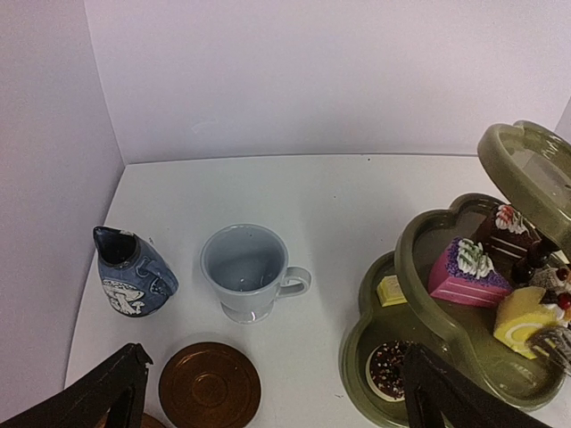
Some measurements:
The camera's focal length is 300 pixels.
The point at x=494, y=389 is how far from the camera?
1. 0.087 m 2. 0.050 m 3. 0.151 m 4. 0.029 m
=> 3
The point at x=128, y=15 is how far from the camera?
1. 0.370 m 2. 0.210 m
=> 1
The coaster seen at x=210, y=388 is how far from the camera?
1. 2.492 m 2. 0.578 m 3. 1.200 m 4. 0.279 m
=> 4
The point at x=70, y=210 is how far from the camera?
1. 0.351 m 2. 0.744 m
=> 1
